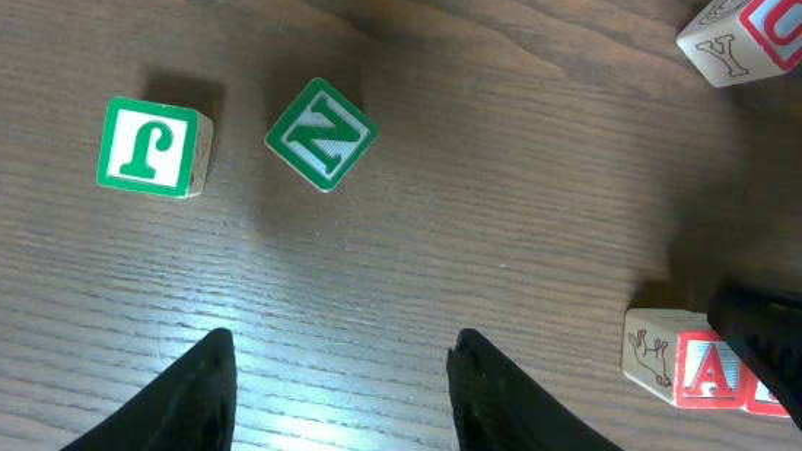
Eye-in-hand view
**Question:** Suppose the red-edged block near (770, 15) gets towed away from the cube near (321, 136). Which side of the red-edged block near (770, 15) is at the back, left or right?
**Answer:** left

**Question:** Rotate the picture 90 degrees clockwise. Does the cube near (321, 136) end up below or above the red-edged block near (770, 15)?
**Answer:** above

